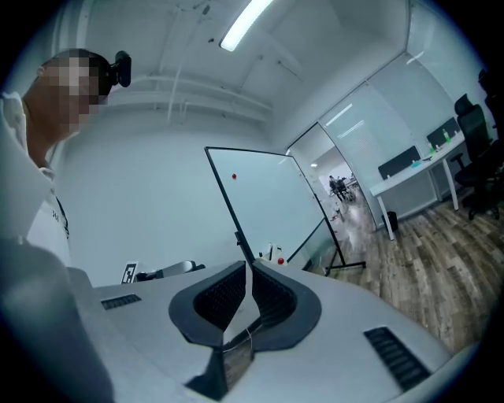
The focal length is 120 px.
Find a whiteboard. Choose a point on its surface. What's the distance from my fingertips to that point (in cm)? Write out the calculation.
Where the fingertips would meet: at (243, 256), depth ≈ 10.7 cm
Whiteboard: at (273, 203), depth ≈ 87.1 cm
Forward = object depth - fingertip depth = 87.1 - 10.7 = 76.4 cm
Right of the fingertips ≈ 17.4 cm
Down from the fingertips ≈ -3.2 cm
Straight-line distance = sqrt(forward^2 + right^2 + down^2) = sqrt(76.4^2 + 17.4^2 + (-3.2)^2) = 78.4 cm
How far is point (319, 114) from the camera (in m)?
1.83
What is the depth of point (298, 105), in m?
2.05
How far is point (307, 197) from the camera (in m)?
1.24
